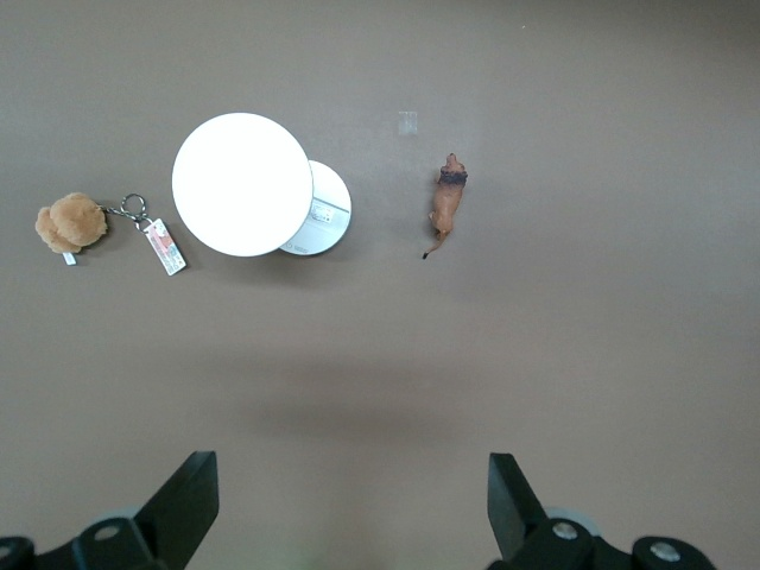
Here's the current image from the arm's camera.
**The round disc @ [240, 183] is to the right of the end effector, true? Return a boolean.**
false

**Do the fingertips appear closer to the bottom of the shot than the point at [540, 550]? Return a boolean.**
false

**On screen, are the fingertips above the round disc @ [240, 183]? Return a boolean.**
false

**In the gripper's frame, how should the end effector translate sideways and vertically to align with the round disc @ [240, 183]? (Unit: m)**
left by 0.11 / up by 0.13

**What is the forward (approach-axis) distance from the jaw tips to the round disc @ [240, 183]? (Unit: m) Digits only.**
0.23

